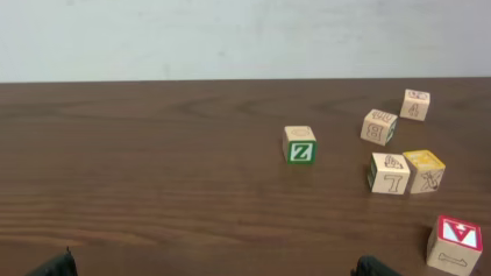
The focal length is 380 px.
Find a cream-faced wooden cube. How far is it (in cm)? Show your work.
Pixel: (454, 243)
Endpoints: (446, 270), (464, 221)
Size in the image = √((464 - 446)² + (270 - 221)²) = 52 px
Real size ≈ 4.1 cm
Depth = focal length × real size / size in the image = 380 × 4.1 / 52 = 30.0 cm
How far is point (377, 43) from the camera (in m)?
0.581
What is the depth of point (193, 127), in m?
0.480
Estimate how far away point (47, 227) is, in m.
0.333
